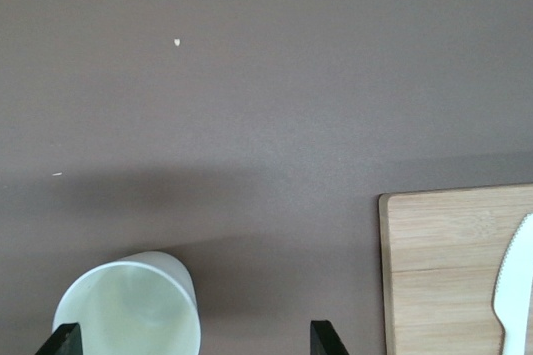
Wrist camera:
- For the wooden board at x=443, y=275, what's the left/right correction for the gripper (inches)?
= right: 6.3
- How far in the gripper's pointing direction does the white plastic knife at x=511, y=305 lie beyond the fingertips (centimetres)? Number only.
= 8.9
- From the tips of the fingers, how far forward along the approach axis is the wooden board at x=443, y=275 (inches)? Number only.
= 3.6
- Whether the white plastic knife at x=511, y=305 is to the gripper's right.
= yep
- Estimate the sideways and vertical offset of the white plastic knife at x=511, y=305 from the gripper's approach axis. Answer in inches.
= right: 8.1, down: 1.2
